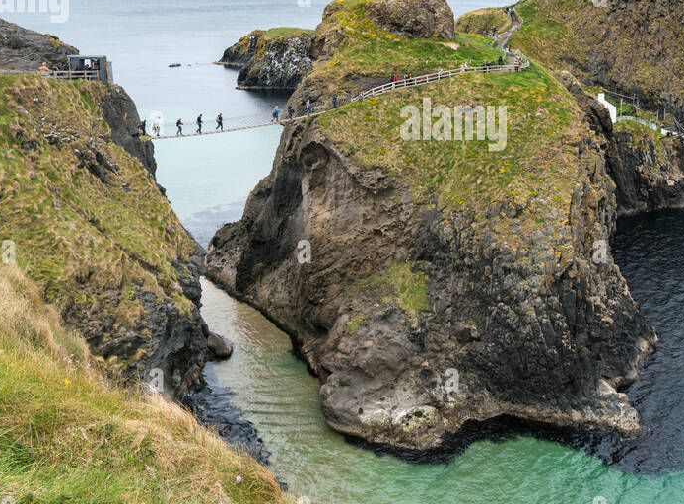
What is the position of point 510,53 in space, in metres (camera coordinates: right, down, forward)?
(16.19, -19.15, 66.71)

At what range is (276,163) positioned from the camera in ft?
196

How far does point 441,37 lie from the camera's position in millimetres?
66853

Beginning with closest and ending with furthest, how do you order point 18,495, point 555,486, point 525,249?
1. point 18,495
2. point 555,486
3. point 525,249

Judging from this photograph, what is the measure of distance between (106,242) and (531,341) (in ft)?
77.4

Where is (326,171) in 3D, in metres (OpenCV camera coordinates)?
(-1.00, -5.79, 51.61)

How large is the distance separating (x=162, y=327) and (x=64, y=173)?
1025 cm

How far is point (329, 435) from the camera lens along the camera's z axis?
41.8m

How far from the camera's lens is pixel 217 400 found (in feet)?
148

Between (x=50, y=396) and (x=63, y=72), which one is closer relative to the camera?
(x=50, y=396)

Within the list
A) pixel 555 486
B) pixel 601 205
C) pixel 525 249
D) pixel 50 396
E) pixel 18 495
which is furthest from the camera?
pixel 601 205

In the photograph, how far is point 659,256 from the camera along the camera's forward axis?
6506 cm

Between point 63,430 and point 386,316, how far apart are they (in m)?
31.8

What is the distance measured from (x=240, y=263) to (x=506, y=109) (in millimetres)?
24078

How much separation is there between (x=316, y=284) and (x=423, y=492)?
17711mm

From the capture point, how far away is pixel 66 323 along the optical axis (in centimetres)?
3299

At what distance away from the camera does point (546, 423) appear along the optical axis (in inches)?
1612

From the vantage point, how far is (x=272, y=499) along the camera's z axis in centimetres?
1713

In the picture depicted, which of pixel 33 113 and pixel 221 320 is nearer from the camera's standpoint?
pixel 33 113

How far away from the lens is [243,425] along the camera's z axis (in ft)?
139

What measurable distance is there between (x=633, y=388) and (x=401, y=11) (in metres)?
39.8

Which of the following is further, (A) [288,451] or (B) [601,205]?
(B) [601,205]

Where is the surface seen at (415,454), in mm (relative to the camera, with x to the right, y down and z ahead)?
(4032, 10626, 39412)
